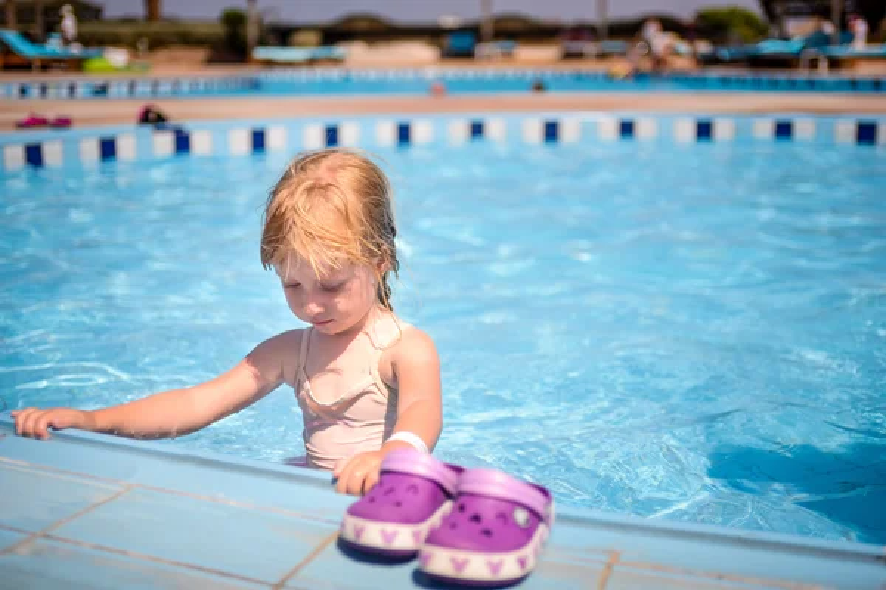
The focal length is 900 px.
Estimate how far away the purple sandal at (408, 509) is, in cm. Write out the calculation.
Endpoints: (433, 456), (364, 552)
Actual span ≈ 19.1 cm
Span in the image = √((433 - 364)² + (552 - 456)²) = 118 px
Distance = focal length · actual span / span in the image = 900 · 19.1 / 118 = 145.7 cm
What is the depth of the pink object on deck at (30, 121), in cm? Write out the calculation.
Endpoints: (15, 123), (49, 121)
Actual span ≈ 34.1 cm
Span in the image = √((49 - 15)² + (123 - 121)²) = 34 px
Distance = focal length · actual span / span in the image = 900 · 34.1 / 34 = 902.6 cm
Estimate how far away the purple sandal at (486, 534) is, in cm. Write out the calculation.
Endpoints: (503, 472), (461, 584)
Actual span ≈ 18.5 cm
Span in the image = √((503 - 461)² + (584 - 472)²) = 120 px
Distance = focal length · actual span / span in the image = 900 · 18.5 / 120 = 138.8 cm
